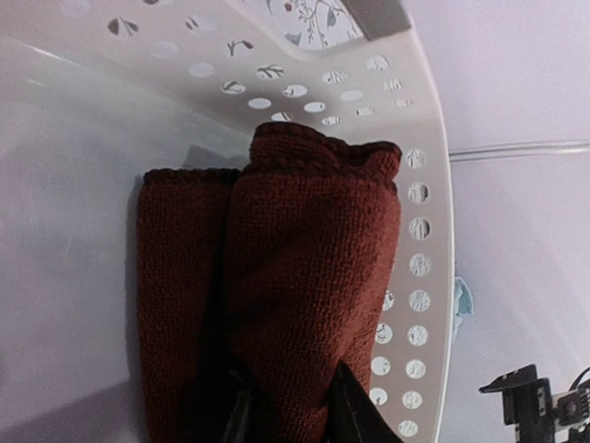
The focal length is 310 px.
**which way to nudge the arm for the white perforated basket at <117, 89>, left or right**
Left.

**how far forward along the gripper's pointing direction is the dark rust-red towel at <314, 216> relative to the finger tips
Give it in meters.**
About 0.007 meters.

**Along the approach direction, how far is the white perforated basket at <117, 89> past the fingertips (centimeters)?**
About 3.2 centimeters.

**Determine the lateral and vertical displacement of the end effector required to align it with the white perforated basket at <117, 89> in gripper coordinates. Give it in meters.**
Left: 0.057 meters, up: 0.087 meters.

